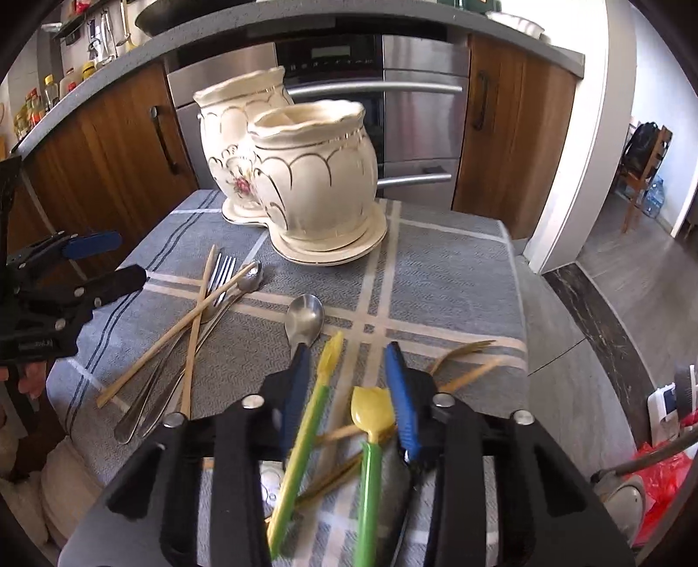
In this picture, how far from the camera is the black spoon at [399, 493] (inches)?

approximately 4.2 in

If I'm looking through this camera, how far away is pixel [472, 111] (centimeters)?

approximately 45.7 cm

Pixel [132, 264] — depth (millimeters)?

approximately 249 mm

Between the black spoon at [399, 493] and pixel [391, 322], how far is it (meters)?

approximately 0.110 m

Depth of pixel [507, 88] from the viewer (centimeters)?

approximately 41.3 cm

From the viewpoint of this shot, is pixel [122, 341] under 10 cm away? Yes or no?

no

